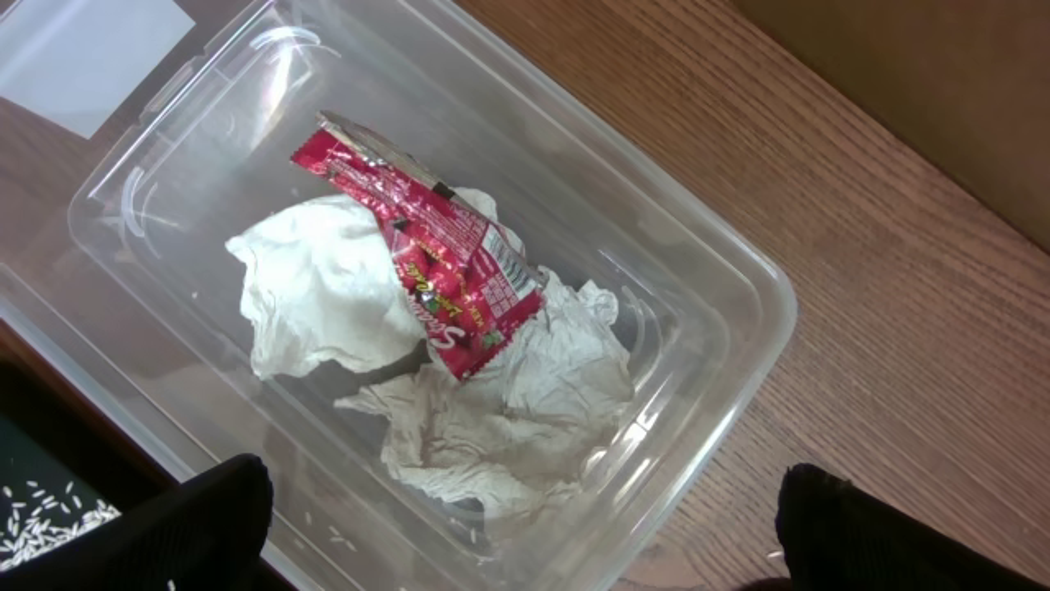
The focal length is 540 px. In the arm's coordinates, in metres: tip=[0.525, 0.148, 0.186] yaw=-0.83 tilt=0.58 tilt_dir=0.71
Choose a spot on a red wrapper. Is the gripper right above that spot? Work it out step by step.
Red wrapper: pixel (468, 279)
Where the gripper would land: (518, 409)
Gap right in the picture ≈ -0.023 m
Gap up in the picture ≈ 0.061 m
Picture right, in the arm's axes = (cos(yaw), sin(yaw)) = (cos(-0.83), sin(-0.83)) = (0.675, -0.738)
Picture up, in the arm's axes = (-sin(yaw), cos(yaw)) = (0.738, 0.675)
Move = gap right × picture right + gap up × picture up = -0.023 × (0.675, -0.738) + 0.061 × (0.738, 0.675) = (0.029, 0.058) m
Target = tip + move = (0.525, 0.148) + (0.029, 0.058) = (0.554, 0.206) m
Distance to move = √(0.029² + 0.058²) = 0.065 m
Lined up (within 0.02 m)? 0.065 ≥ 0.02, so no
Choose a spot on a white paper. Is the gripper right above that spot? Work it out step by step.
White paper: pixel (82, 46)
Where the gripper would land: (518, 409)
Gap right in the picture ≈ -0.200 m
Gap up in the picture ≈ 0.164 m
Picture right, in the arm's axes = (cos(yaw), sin(yaw)) = (cos(-0.83), sin(-0.83)) = (0.675, -0.738)
Picture up, in the arm's axes = (-sin(yaw), cos(yaw)) = (0.738, 0.675)
Move = gap right × picture right + gap up × picture up = -0.200 × (0.675, -0.738) + 0.164 × (0.738, 0.675) = (-0.014, 0.258) m
Target = tip + move = (0.525, 0.148) + (-0.014, 0.258) = (0.511, 0.406) m
Distance to move = √((-0.014)² + 0.258²) = 0.258 m
Lined up (within 0.02 m)? 0.258 ≥ 0.02, so no
